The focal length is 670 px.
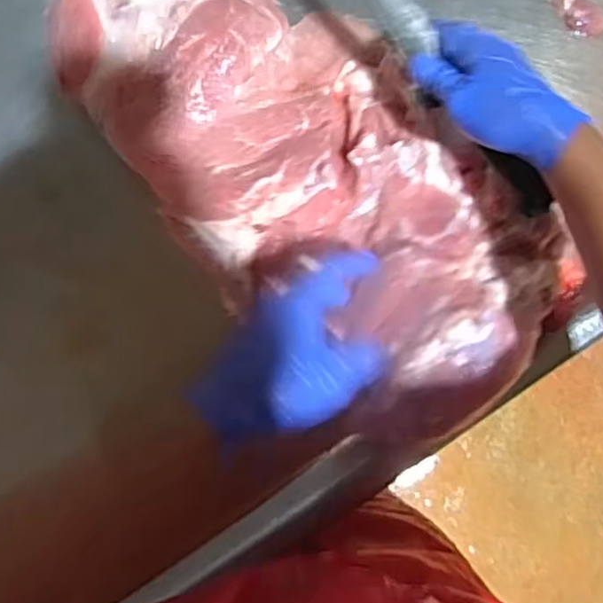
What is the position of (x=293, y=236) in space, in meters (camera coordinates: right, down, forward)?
(-0.007, -0.057, 0.569)

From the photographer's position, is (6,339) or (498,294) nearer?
(498,294)

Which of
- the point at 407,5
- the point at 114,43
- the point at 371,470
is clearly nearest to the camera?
the point at 407,5

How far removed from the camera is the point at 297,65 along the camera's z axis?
2.026 feet

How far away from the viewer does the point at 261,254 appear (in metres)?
0.578

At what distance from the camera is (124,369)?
602 millimetres

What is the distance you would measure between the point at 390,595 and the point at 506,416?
109.8cm

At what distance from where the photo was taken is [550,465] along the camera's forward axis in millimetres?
1429

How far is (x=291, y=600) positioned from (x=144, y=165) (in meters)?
0.351

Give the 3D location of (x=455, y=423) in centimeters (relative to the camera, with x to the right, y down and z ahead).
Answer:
(11.8, 9.0, 54.4)

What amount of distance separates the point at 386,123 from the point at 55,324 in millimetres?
342

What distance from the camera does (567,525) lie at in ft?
4.653

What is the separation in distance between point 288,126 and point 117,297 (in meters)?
0.217

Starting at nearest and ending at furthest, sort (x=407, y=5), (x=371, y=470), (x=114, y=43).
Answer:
(x=407, y=5) < (x=114, y=43) < (x=371, y=470)

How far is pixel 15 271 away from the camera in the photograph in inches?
23.86

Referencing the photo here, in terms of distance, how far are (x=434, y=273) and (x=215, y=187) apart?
19.5 cm

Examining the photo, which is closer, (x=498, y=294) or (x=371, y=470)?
(x=498, y=294)

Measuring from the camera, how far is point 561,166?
16.77 inches

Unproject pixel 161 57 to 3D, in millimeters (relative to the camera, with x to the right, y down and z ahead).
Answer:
(-121, -212, 554)

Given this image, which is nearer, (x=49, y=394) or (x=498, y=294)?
(x=498, y=294)

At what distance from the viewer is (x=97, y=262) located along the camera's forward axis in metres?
0.609

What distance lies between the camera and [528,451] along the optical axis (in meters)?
1.446

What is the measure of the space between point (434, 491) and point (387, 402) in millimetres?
986
